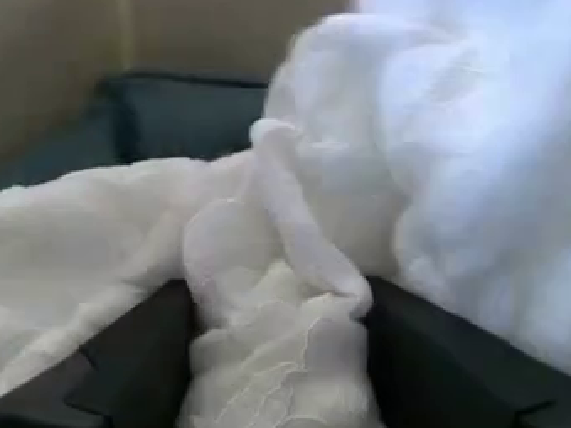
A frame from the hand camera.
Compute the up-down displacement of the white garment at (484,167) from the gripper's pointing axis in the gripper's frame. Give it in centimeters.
up 3.4 centimeters
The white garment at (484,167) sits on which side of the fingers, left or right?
right
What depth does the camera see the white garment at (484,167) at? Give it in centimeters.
8.0 centimeters
